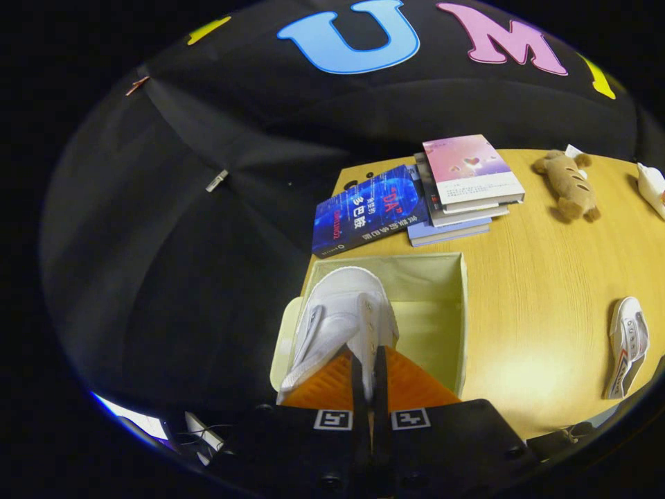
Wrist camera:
Range to the wooden table seen at x=545, y=312? -> 23.8 cm
Range to the box seen at x=438, y=277? -> 28.4 cm
Say which is nearer to the lens: point x=561, y=314 or point x=396, y=191. -> point x=561, y=314
Which is nearest the camera out of point x=318, y=396 and the blue book seen at x=366, y=207? -> point x=318, y=396
how far away is the blue book seen at x=366, y=207 from the box seen at x=438, y=277 -> 26.8 cm
In this picture, how far from the camera is point x=395, y=87? -> 44.0 cm
